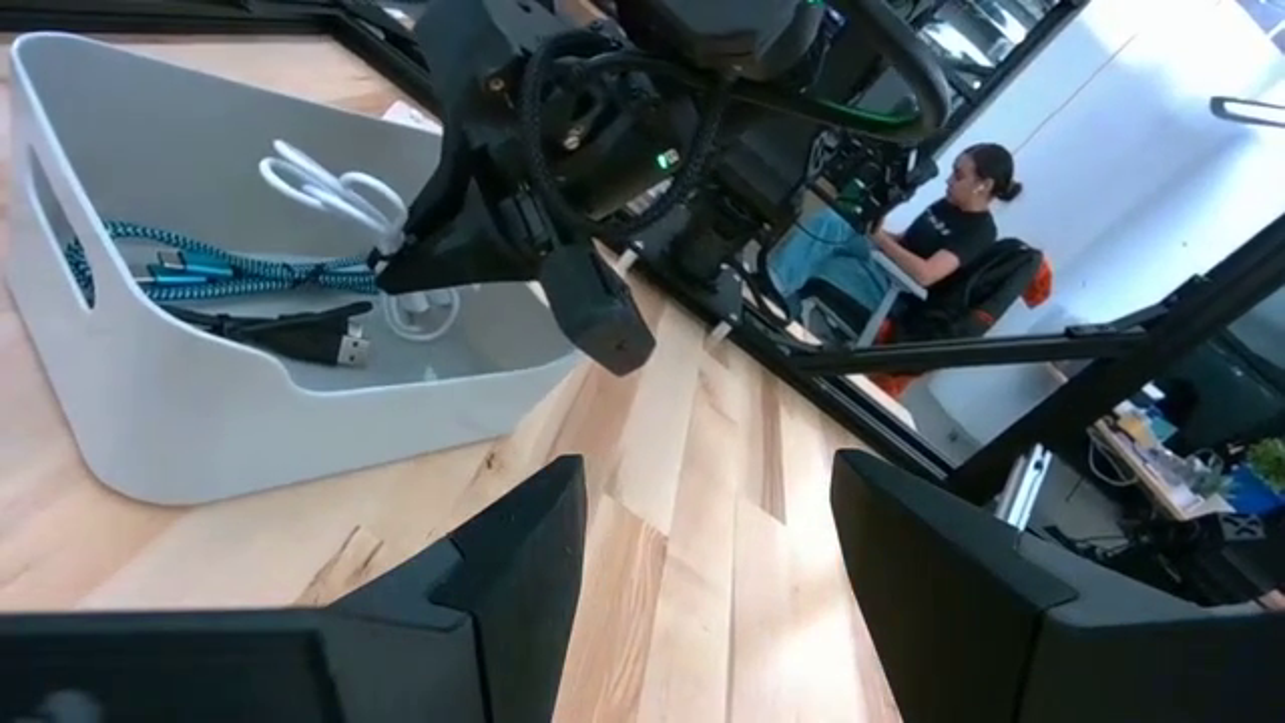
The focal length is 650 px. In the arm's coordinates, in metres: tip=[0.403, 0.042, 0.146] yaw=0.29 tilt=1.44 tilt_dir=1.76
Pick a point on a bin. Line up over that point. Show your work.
Bin: pixel (181, 434)
Spot straight below the gripper: below the picture
Gap right in the picture ≈ -0.093 m
Gap up in the picture ≈ 0.062 m
Picture right, in the arm's axes = (cos(yaw), sin(yaw)) = (cos(0.29), sin(0.29)) = (0.958, 0.286)
Picture up, in the arm's axes = (-sin(yaw), cos(yaw)) = (-0.286, 0.958)
Move = gap right × picture right + gap up × picture up = -0.093 × (0.958, 0.286) + 0.062 × (-0.286, 0.958) = (-0.107, 0.033) m
Target = tip + move = (0.403, 0.042) + (-0.107, 0.033) = (0.296, 0.075) m
Length of the move = √((-0.107)² + 0.033²) = 0.112 m
Lined up before the move (within 0.02 m)? 0.112 ≥ 0.02, so no
